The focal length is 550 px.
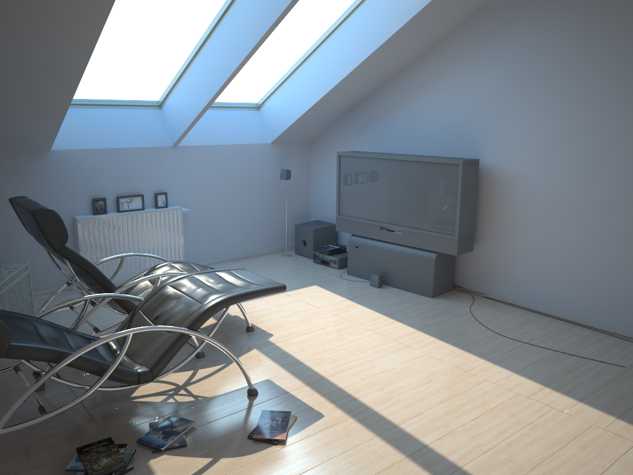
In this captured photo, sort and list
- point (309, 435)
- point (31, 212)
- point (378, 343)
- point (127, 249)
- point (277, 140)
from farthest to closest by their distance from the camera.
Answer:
point (277, 140) > point (127, 249) > point (378, 343) > point (31, 212) > point (309, 435)

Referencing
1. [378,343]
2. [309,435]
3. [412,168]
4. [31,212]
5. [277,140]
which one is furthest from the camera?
[277,140]

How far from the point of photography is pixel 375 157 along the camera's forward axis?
606 centimetres

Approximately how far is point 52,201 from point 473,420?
462 centimetres

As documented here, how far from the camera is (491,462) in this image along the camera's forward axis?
3.02m

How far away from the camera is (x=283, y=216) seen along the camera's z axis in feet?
25.0

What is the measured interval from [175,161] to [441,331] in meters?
3.65

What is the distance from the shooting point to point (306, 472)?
115 inches

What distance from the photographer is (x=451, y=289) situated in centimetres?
599

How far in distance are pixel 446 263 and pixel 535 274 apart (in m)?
0.91

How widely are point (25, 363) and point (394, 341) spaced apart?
2824mm

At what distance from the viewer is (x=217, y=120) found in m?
6.93

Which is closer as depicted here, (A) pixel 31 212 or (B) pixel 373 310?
(A) pixel 31 212

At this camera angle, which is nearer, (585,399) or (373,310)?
(585,399)

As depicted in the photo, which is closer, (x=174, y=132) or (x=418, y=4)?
(x=418, y=4)

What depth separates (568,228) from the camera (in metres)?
4.99

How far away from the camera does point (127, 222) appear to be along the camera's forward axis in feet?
20.1

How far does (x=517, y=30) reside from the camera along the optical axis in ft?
16.8

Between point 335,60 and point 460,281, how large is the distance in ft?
9.20

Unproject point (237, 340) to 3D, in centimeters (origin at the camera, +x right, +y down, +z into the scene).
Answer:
(-67, 87, 464)

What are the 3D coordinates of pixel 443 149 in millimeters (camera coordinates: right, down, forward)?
(1379, -956, 5952)

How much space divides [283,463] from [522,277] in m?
3.38

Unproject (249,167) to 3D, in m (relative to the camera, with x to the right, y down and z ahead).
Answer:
(-0.87, -0.91, 7.14)
